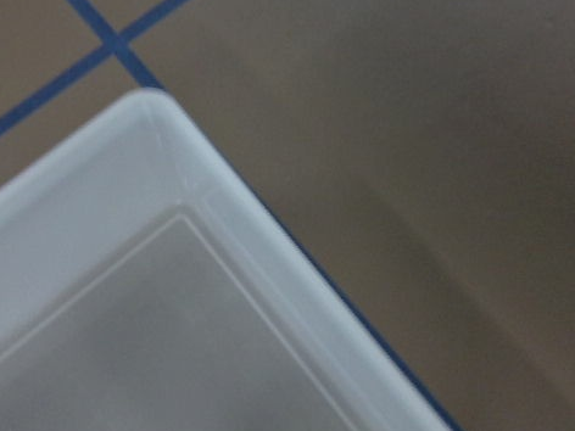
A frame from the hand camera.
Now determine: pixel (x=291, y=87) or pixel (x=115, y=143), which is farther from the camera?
pixel (x=291, y=87)

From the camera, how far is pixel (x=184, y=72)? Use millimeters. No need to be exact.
around 327 mm

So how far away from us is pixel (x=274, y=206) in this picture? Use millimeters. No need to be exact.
around 307 mm

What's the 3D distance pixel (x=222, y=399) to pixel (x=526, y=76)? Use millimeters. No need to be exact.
around 248 mm

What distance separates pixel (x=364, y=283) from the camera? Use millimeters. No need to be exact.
around 297 mm

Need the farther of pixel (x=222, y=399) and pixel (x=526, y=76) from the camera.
pixel (x=526, y=76)

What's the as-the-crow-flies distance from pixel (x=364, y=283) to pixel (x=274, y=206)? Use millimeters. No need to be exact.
around 62 mm

